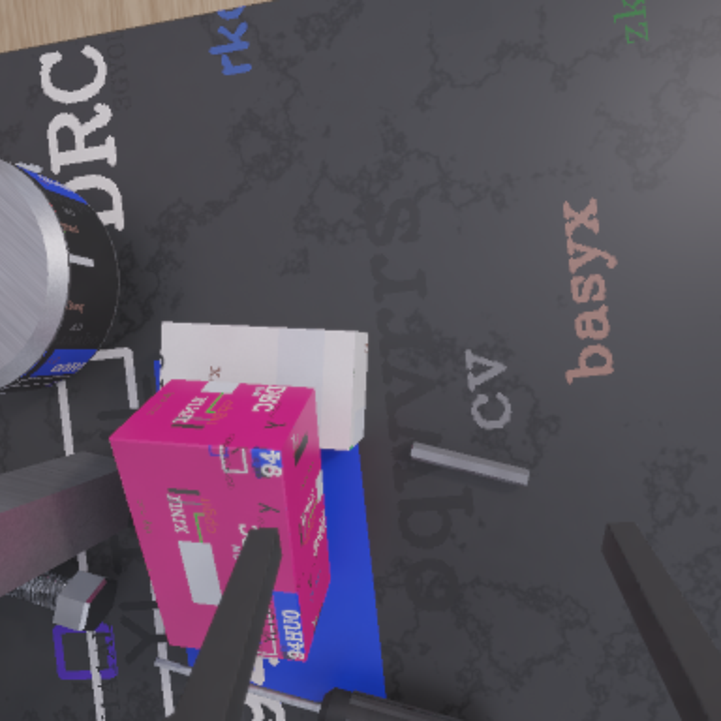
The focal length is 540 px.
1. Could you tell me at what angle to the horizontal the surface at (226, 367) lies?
0°
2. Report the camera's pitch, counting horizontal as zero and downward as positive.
79°
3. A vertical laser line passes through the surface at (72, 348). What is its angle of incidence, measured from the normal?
90°
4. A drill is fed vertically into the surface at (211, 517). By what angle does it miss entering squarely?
25°
